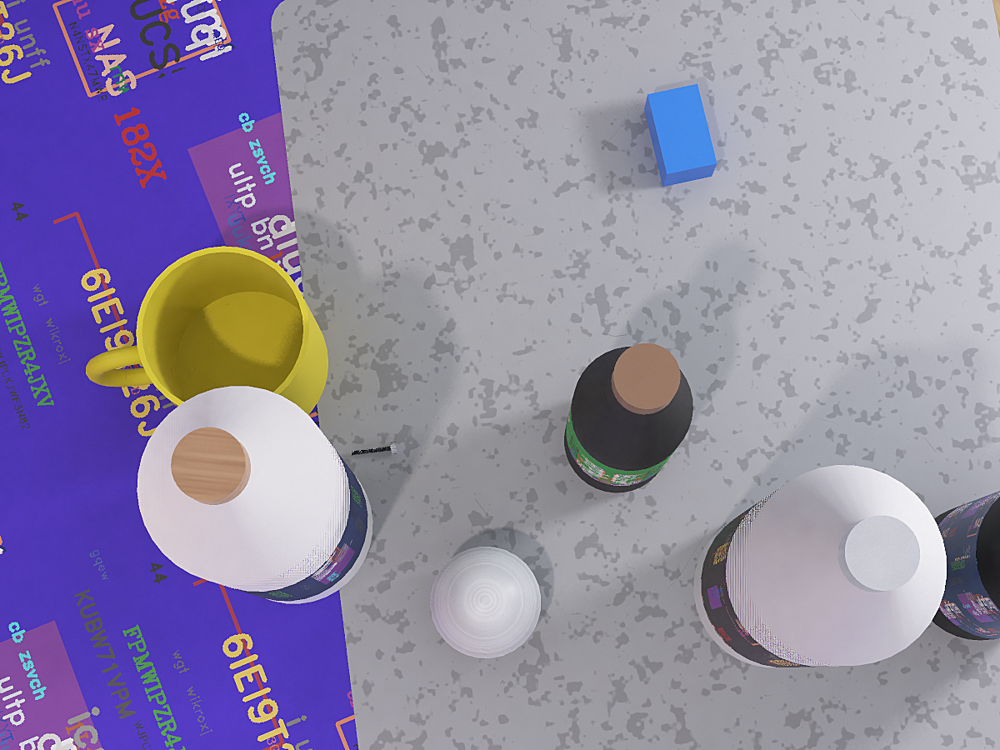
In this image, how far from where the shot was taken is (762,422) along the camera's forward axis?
3.473ft

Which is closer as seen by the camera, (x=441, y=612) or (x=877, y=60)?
(x=441, y=612)

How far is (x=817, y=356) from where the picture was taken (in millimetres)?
1065

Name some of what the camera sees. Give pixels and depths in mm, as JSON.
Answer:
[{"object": "ball", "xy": [485, 602], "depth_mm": 982}, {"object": "block", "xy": [680, 135], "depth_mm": 1057}]

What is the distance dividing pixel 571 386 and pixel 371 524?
13.9cm

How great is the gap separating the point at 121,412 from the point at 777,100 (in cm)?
42.2

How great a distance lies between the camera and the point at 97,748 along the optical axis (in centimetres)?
103.1

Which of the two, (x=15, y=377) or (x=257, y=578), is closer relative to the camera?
(x=257, y=578)

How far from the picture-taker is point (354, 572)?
3.405ft

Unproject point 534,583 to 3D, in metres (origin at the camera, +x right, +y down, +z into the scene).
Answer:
(0.019, 0.113, 1.003)

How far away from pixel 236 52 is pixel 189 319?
0.164m

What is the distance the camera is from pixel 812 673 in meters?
1.036

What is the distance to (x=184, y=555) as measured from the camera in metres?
0.805

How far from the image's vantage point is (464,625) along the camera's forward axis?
3.234ft

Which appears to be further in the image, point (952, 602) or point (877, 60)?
point (877, 60)

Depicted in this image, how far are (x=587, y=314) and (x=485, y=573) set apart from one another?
0.566ft

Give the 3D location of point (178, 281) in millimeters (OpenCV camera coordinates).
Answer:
(-172, -50, 989)

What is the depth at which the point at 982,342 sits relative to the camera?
41.95 inches
